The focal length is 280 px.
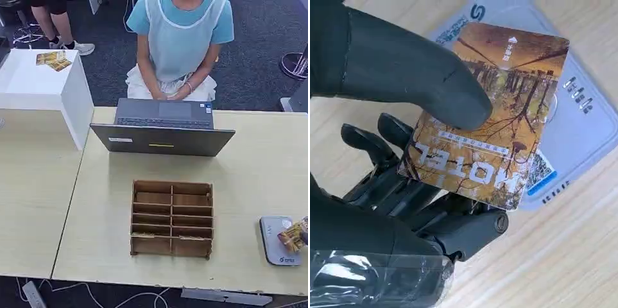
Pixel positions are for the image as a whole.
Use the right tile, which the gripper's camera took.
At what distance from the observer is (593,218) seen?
190mm

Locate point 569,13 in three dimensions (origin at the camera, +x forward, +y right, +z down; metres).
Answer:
(0.176, 0.068, -0.091)

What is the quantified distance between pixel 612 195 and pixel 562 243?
0.05 metres

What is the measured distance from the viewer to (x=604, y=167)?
18.7 cm

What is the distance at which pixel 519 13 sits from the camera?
17.5 cm

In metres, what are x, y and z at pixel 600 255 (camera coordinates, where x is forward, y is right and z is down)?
(0.192, 0.098, 0.073)

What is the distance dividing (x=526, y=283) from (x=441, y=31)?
0.18 metres

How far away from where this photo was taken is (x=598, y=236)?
7.52 inches

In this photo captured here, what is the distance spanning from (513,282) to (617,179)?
4.10 inches

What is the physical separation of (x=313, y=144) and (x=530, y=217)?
162mm

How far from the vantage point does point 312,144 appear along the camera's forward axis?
0.20m

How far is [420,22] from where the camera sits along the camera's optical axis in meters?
0.19

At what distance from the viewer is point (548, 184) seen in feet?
0.54

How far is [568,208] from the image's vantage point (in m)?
0.19
